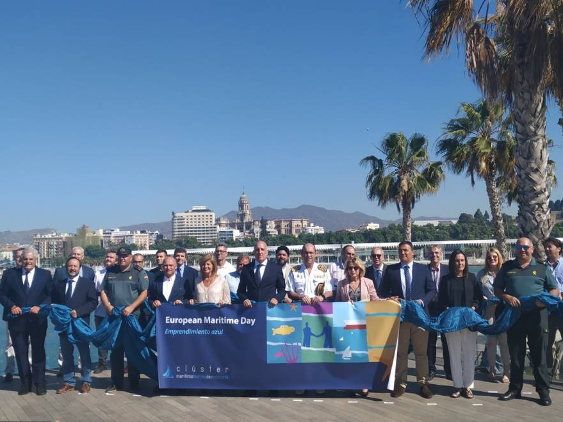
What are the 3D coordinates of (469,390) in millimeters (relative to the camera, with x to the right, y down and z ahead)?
(2353, 2250, 6612)

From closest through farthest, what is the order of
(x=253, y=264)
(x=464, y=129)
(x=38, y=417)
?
(x=38, y=417)
(x=253, y=264)
(x=464, y=129)

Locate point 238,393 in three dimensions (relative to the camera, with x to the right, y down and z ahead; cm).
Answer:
(-56, 239, 701)

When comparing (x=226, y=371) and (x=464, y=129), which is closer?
(x=226, y=371)

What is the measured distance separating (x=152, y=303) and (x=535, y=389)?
5.13m

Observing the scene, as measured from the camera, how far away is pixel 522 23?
8564 mm

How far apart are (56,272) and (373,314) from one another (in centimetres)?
453

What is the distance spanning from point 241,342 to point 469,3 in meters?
6.72

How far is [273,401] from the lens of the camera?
21.7 ft

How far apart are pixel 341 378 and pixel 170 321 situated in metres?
2.37

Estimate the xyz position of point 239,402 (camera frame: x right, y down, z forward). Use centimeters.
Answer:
(-51, 237, 663)

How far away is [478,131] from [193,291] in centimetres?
1717

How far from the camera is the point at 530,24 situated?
8.58 metres

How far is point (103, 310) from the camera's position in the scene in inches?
323

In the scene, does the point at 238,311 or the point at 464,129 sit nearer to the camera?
the point at 238,311

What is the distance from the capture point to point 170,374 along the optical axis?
7.06 meters

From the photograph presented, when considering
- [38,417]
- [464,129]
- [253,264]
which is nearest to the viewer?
[38,417]

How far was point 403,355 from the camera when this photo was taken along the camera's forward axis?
680cm

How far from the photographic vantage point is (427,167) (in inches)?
1031

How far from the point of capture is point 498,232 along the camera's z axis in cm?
2250

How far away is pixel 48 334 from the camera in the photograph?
1087 cm

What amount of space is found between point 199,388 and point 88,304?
201 cm

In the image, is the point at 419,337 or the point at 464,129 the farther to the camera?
the point at 464,129
